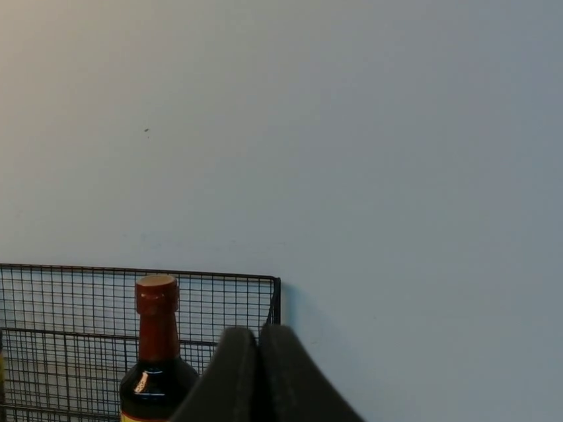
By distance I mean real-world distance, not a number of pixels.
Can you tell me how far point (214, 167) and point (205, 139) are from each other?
0.03 meters

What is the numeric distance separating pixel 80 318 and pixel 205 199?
0.22 meters

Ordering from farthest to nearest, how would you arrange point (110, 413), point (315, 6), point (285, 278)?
1. point (110, 413)
2. point (285, 278)
3. point (315, 6)

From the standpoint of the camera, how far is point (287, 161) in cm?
62.4

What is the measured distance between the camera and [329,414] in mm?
83

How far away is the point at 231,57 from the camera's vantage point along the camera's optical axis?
0.61 meters

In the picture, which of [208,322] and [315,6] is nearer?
[315,6]

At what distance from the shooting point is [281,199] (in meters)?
0.63

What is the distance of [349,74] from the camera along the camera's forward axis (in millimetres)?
599

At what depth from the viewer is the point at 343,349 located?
0.66m

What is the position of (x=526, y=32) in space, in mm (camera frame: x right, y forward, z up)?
(224, 574, 165)

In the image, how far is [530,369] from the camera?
636 millimetres

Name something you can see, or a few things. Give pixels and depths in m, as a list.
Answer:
- rack (86, 337): 0.701 m

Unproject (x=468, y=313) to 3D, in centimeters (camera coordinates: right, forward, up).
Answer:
(19.1, 63.2, -10.5)

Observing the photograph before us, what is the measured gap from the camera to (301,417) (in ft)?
0.27

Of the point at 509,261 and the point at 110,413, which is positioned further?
the point at 110,413

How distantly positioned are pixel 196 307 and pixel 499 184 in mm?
344

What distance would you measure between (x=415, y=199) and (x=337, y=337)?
0.565 ft
